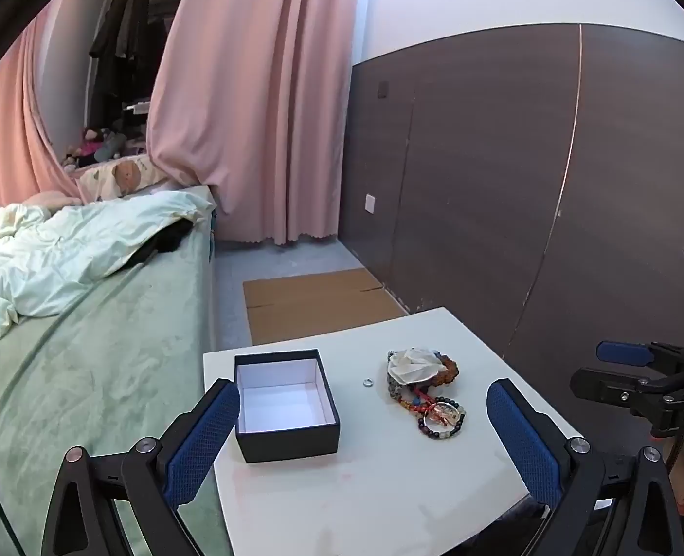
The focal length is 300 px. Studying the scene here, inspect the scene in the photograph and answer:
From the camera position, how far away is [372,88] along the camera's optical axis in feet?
4.457

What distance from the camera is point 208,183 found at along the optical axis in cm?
148.7

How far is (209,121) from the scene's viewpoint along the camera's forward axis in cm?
131.4

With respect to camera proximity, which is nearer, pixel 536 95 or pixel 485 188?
pixel 536 95

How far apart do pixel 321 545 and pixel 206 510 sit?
11.9cm

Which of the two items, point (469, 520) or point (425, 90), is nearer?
point (469, 520)

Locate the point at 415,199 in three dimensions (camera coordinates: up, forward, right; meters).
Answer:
(0.323, 1.176, 0.296)

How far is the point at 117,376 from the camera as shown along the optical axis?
337mm

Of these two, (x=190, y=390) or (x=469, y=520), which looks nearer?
(x=469, y=520)

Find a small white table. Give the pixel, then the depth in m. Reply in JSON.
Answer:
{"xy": [359, 501], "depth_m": 0.236}

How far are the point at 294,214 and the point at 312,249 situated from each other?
25.7 cm

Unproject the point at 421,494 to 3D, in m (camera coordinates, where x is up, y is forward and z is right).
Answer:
(-0.221, 0.241, 0.078)

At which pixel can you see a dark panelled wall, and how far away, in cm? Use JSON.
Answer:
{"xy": [530, 175], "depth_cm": 65.7}

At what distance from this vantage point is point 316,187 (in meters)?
1.726

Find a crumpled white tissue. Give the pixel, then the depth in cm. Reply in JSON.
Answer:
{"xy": [415, 363], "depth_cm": 35.8}

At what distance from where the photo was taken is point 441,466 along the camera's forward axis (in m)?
0.270

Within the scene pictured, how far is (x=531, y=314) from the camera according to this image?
2.312 ft

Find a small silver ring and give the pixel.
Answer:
(368, 382)

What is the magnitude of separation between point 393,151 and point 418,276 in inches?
23.12

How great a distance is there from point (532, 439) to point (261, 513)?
0.884ft

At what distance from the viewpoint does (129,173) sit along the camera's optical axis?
133.9cm
